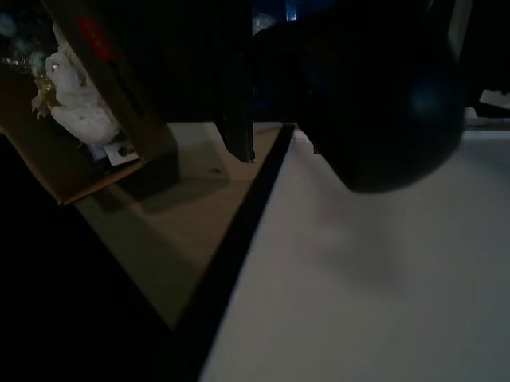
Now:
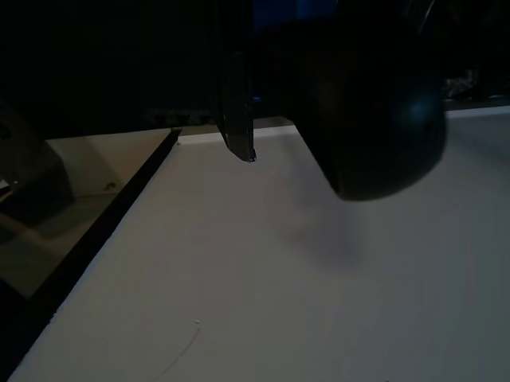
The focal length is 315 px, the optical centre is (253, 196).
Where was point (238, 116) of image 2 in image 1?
on the gripper
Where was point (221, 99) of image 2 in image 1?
on the gripper
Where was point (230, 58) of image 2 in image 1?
on the gripper
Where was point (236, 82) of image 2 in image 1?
on the gripper
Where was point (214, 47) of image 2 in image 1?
on the gripper
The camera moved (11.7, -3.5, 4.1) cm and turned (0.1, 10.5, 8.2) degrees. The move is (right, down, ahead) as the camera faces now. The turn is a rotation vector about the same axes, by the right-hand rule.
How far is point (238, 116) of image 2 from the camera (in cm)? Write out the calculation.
Same point in image 1: it moves with the camera, so can't triangulate
Estimated depth ≈ 9.5 cm
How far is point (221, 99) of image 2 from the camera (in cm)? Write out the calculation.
Same point in image 1: it moves with the camera, so can't triangulate
Estimated depth ≈ 9.1 cm
